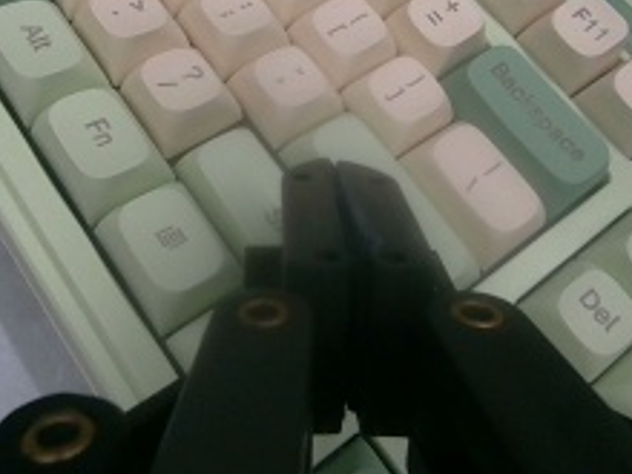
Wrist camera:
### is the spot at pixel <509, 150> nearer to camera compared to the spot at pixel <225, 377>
No.

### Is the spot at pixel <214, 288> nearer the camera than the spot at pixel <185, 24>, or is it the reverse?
The spot at pixel <214, 288>.

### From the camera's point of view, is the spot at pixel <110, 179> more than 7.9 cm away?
Yes.

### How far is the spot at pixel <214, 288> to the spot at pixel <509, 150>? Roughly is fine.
Roughly 7 cm.

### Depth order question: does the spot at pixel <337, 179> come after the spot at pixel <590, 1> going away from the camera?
No.

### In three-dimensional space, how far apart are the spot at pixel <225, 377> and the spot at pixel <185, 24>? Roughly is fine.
Roughly 9 cm.

